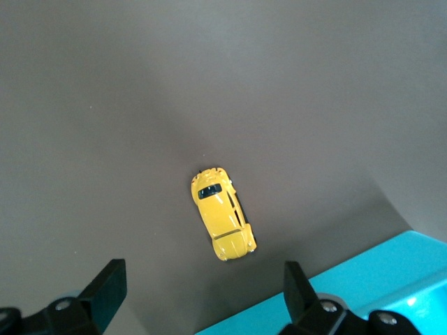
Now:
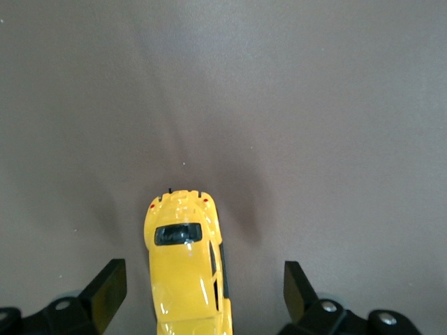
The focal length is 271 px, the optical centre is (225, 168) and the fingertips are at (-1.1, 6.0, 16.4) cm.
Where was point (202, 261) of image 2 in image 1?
[225, 202]
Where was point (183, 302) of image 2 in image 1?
[221, 224]
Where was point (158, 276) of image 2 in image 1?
[205, 214]
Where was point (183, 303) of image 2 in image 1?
[221, 225]
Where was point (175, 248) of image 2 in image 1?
[210, 198]
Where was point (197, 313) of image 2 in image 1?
[230, 228]
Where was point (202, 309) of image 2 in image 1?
[232, 226]
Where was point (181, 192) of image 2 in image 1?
[206, 170]
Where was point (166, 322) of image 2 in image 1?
[216, 238]
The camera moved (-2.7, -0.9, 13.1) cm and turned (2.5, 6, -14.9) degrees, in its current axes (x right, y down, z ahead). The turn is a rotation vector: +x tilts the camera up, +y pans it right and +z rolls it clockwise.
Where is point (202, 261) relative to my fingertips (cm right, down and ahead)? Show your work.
Match in image 1: (225, 202)
Lens distortion: small
Without the rotation = (225, 202) rotated by (-2.5, -6, 14.9) degrees = (186, 209)
Disparity in y = 209 − 261 = -52 px
Pixels from centre = 209 − 168 = 41 px
Depth = (focal length × move down − pixels from centre × move ahead) ÷ disparity = (271 × (-0.9) − 41 × 13.1) ÷ (-52) = (-243.9 − 537.1) ÷ (-52) = -781 ÷ (-52) = 15.0 cm
Right of the camera = (x − centre x) × depth ÷ focal length = (202 − 225) × 15.0 ÷ 271 = -1.3 cm
Down from the camera = (y − centre y) × depth ÷ focal length = (261 − 168) × 15.0 ÷ 271 = 5.1 cm
Offset = (right, down, depth) − fingertips = (-1.3, 5.1, 15.0) − (-1.1, 6.0, 16.4) = (-0.2, -0.9, -1.4) cm
If I closed now, would that point be between the fingertips? yes
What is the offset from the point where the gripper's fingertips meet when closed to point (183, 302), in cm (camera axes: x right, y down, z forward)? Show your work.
Match in image 1: (221, 224)
Lens distortion: small
Without the rotation = (221, 224) rotated by (-2.5, -6, 14.9) degrees = (176, 230)
Disparity in y = 230 − 302 = -72 px
Pixels from centre = 230 − 168 = 62 px
Depth = (focal length × move down − pixels from centre × move ahead) ÷ disparity = (271 × (-0.9) − 62 × 13.1) ÷ (-72) = (-243.9 − 812.2) ÷ (-72) = -1056.1 ÷ (-72) = 14.7 cm
Right of the camera = (x − centre x) × depth ÷ focal length = (183 − 225) × 14.7 ÷ 271 = -2.3 cm
Down from the camera = (y − centre y) × depth ÷ focal length = (302 − 168) × 14.7 ÷ 271 = 7.3 cm
Offset = (right, down, depth) − fingertips = (-2.3, 7.3, 14.7) − (-1.1, 6.0, 16.4) = (-1.2, 1.3, -1.7) cm
If I closed now, would that point be between the fingertips? maybe
